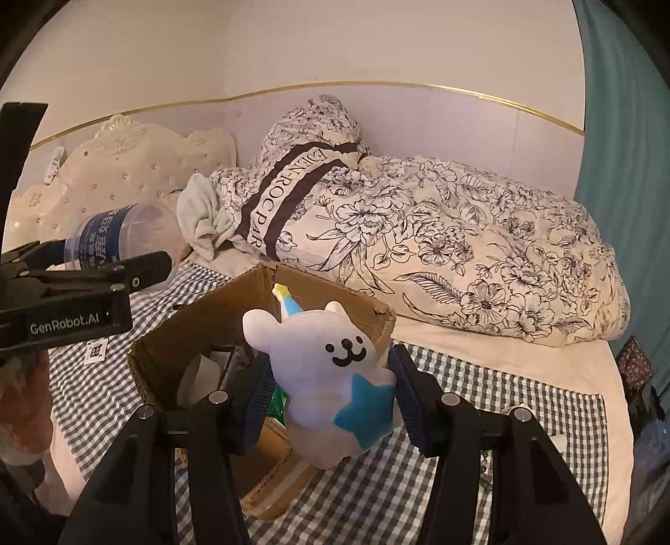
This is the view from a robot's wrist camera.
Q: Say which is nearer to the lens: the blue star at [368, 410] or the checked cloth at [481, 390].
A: blue star
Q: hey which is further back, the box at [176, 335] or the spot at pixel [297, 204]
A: spot at pixel [297, 204]
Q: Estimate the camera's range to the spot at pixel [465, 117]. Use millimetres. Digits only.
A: 828
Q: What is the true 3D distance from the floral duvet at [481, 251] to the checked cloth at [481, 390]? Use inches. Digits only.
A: 10.9
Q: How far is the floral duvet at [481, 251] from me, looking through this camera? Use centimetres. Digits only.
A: 47.0
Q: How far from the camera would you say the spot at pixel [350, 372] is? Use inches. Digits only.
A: 3.5
